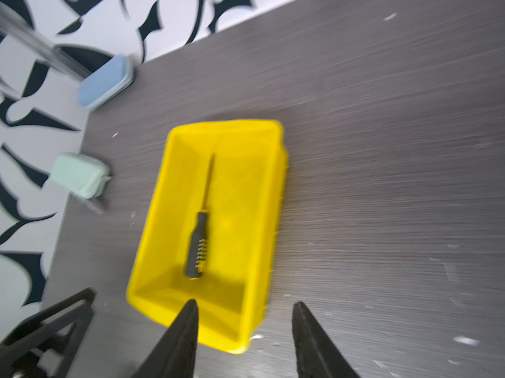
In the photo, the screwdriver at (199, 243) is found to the left of the gripper.
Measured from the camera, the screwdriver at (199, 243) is 30.6 cm away.
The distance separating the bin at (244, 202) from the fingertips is 23.4 cm.
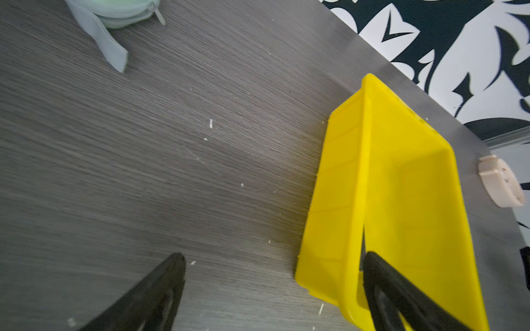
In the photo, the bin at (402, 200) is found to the right of the gripper.
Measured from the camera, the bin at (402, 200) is 28.4 cm away.
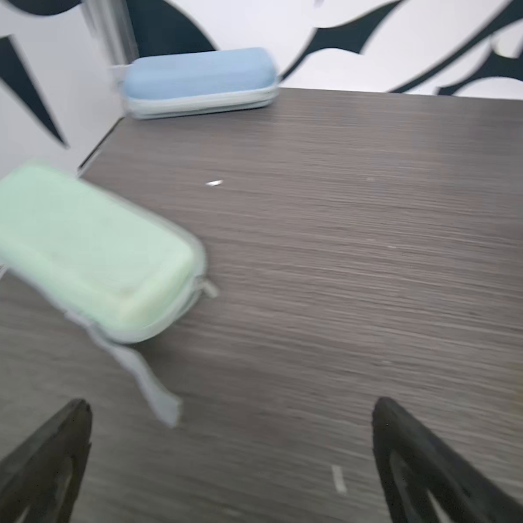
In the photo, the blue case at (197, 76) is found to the left of the gripper.
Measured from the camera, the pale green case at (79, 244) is 17.7 cm away.
